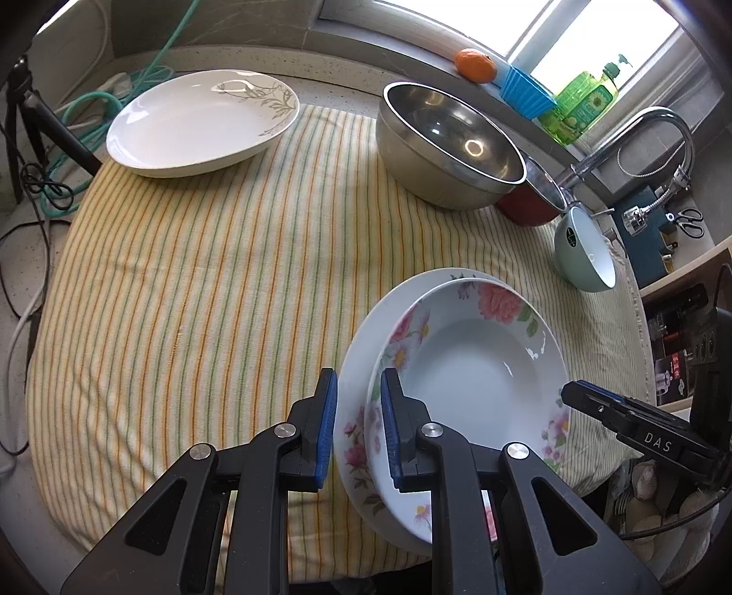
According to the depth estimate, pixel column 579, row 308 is 282 millimetres from the camera.
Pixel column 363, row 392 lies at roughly 129 millimetres from the camera.
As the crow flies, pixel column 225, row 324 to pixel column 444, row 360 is 134 millimetres.
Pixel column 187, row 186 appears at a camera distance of 170 millimetres.
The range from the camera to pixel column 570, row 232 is 240 millimetres.
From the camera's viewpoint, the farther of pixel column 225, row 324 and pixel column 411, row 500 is pixel column 225, row 324.
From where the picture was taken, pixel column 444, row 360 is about 165 millimetres away.
